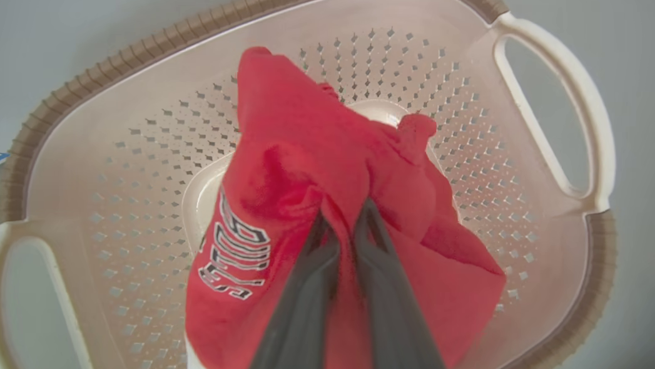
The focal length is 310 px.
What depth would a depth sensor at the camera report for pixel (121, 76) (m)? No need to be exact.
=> Roughly 0.18 meters from the viewpoint.
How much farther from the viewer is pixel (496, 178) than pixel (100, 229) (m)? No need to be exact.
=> Something like 0.03 meters.
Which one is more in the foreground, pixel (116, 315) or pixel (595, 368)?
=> Pixel (116, 315) is in front.
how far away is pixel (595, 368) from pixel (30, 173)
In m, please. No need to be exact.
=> Somewhere around 0.48 meters.
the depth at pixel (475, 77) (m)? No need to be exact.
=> Somewhere near 0.22 meters.
